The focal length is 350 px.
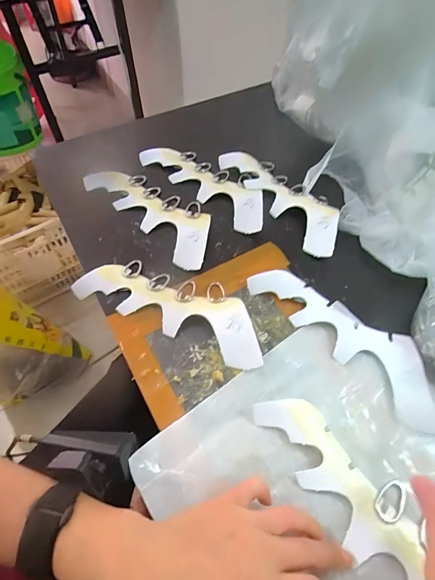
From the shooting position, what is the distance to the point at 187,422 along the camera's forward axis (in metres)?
0.31

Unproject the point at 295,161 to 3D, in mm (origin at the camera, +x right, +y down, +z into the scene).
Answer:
(198, -328, 886)

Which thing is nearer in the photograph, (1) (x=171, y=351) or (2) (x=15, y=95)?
(1) (x=171, y=351)

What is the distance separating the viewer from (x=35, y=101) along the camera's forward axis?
1.48 m

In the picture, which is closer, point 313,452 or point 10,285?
point 313,452

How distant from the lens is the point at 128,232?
0.45 meters

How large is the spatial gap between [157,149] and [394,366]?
438 mm

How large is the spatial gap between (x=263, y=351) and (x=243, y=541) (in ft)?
0.55

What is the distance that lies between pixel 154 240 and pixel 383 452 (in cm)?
33.6

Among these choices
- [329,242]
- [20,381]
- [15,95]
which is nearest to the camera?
[329,242]

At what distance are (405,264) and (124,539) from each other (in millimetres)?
384

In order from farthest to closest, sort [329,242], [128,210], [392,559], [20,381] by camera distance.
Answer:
1. [20,381]
2. [128,210]
3. [329,242]
4. [392,559]

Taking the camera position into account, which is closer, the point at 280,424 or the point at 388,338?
the point at 280,424

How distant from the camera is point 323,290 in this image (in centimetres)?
40.0

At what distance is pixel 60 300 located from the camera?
1265 millimetres

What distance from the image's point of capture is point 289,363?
1.141ft

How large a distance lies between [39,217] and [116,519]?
51.93 inches

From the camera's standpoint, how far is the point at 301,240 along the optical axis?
446 mm

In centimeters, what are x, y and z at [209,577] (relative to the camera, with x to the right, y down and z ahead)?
(-0.5, 17.3, 21.0)

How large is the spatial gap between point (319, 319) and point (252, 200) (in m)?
0.19

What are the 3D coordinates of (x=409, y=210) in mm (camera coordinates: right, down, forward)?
(242, -100, 437)

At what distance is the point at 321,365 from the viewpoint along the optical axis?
1.143 feet

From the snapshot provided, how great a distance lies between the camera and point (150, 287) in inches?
15.62
